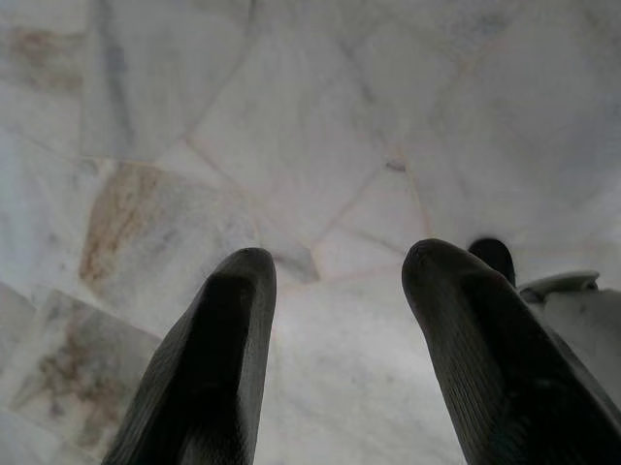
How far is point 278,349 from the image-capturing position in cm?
75.3

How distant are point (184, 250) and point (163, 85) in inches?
13.27

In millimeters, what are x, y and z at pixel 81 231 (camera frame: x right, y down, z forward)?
(-504, -1, 855)

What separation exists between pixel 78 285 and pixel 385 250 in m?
0.677

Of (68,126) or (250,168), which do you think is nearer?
(250,168)

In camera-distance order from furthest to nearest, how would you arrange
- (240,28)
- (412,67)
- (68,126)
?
(68,126)
(240,28)
(412,67)

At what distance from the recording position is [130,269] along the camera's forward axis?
0.830 meters

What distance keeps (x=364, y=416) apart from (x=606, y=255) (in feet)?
1.589

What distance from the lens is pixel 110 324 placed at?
85.7 cm

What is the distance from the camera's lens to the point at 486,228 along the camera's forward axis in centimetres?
64.2

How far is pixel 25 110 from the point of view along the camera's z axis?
0.879 meters

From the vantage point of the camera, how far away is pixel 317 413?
0.745 metres

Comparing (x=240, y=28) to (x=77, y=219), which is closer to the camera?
(x=240, y=28)

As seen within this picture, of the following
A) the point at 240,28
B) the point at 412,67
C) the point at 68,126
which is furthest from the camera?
the point at 68,126

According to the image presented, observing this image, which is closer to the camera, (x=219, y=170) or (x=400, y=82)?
(x=400, y=82)

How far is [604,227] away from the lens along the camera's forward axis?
0.603 meters

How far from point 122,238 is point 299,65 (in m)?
0.505

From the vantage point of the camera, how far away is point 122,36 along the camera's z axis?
831 millimetres

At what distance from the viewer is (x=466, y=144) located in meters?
0.641

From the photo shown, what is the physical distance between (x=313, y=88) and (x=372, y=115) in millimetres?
115

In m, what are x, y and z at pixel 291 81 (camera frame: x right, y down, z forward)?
(-0.040, -0.268, 0.705)

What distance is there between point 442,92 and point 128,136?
0.621 m

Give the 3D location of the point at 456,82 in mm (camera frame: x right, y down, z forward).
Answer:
(232, -243, 640)
